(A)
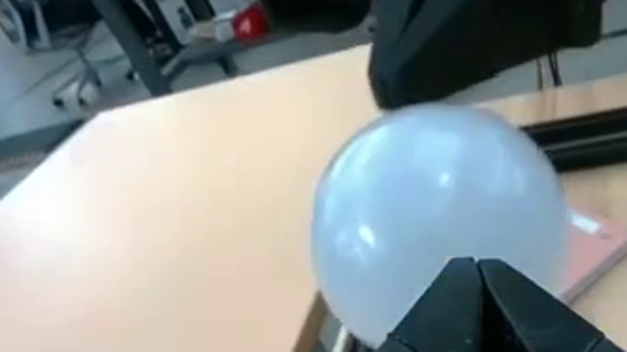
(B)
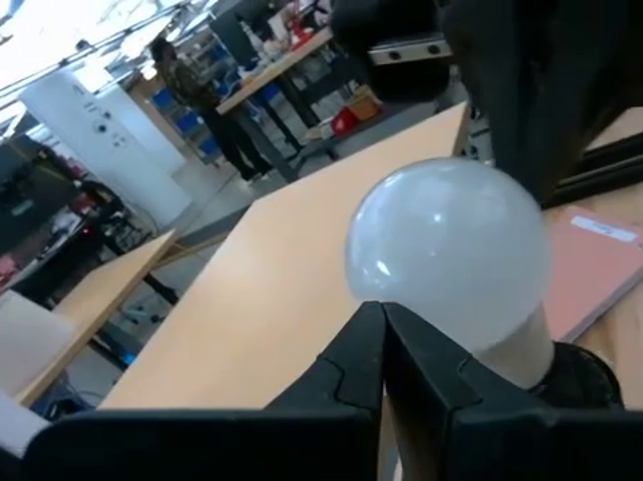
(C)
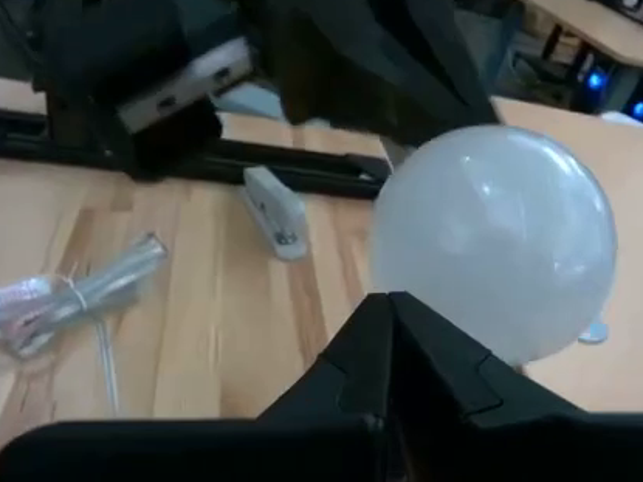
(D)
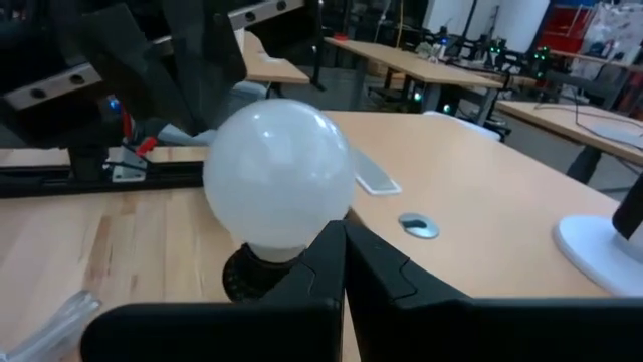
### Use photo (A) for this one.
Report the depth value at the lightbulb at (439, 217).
11.9 cm from the camera.

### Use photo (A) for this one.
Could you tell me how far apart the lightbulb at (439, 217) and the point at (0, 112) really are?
Around 453.3 cm, point to point.

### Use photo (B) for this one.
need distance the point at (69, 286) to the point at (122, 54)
My estimate is 333.4 cm.

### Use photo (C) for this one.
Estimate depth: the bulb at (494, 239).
12.7 cm.

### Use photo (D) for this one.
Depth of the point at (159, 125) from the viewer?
Close to 78.2 cm.

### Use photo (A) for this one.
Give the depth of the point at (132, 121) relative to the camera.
It's about 121.2 cm away.

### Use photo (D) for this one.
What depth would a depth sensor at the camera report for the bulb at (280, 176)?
Approximately 11.0 cm.

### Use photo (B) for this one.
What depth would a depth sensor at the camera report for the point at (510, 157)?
Estimated at 13.9 cm.

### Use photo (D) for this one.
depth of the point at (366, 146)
I'd estimate 90.3 cm.

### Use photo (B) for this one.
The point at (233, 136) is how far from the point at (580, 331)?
Close to 352.8 cm.

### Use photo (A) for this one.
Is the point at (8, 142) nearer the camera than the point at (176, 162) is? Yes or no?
No

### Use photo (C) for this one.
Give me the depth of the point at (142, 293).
About 44.0 cm.

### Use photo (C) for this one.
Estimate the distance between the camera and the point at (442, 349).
7.7 cm from the camera.

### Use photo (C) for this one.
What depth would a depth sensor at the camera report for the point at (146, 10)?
Depth: 14.3 cm.

